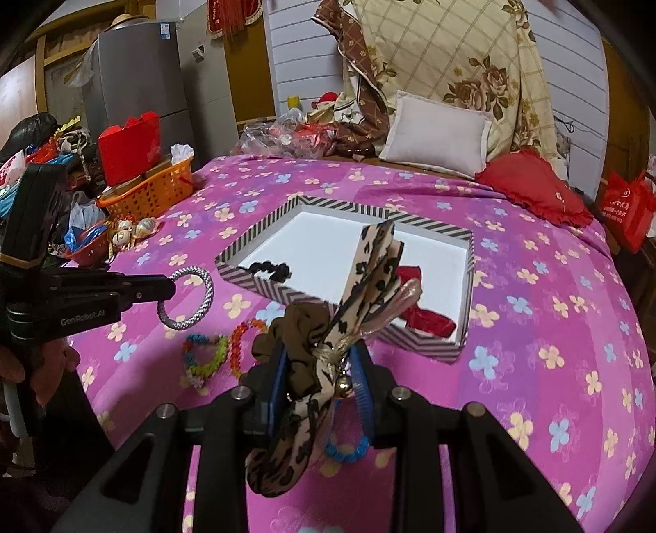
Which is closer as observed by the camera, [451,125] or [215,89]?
[451,125]

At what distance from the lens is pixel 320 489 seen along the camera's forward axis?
14.9 cm

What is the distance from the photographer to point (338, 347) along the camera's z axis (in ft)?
0.38

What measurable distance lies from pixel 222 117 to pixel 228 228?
1.42 meters

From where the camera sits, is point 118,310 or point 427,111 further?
point 427,111

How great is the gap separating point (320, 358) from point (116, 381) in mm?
299

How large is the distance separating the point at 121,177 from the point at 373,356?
73.5 cm

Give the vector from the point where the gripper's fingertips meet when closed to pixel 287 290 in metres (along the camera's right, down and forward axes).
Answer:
(-0.033, -0.025, 0.149)

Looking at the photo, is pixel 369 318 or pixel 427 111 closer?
pixel 369 318

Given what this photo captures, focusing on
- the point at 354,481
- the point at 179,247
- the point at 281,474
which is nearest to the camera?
the point at 281,474

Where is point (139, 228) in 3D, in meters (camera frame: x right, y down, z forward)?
(-0.422, -0.123, 0.479)

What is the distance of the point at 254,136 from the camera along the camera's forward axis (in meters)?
0.90

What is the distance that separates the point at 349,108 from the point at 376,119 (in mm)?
146

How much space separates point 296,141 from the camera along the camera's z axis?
926 mm

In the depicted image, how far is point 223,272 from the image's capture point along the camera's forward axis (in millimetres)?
337

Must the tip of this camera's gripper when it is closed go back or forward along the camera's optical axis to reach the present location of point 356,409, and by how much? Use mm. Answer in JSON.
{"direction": "forward", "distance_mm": 74}

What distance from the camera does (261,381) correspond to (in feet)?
0.28

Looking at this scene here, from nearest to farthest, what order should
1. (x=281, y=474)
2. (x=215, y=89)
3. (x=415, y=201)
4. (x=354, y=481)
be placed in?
(x=281, y=474), (x=354, y=481), (x=415, y=201), (x=215, y=89)

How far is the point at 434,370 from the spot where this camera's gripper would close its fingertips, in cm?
15.8

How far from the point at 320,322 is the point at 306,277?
21.9 cm

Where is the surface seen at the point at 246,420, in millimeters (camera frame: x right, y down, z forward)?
(-22, 45, 69)

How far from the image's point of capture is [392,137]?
0.84 m

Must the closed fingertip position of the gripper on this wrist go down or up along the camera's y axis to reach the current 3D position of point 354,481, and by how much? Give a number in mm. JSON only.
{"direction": "down", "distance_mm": 125}

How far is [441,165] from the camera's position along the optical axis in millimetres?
749

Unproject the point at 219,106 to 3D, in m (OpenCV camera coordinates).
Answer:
(-0.664, -1.185, 1.316)

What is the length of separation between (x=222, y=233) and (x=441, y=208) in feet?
1.50

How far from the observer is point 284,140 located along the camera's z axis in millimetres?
980
